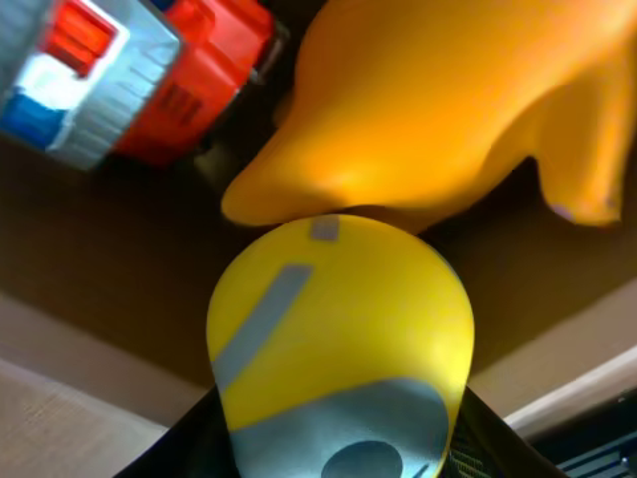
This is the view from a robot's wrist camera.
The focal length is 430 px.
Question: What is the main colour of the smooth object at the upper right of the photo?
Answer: The smooth object at the upper right is orange.

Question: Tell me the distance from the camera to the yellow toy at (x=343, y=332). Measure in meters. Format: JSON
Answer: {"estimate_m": 0.067}

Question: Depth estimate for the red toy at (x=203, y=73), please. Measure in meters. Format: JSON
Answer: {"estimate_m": 0.100}

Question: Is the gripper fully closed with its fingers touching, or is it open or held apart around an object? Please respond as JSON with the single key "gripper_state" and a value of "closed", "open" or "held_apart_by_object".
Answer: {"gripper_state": "held_apart_by_object"}

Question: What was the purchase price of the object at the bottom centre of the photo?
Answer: The photo cannot show this.

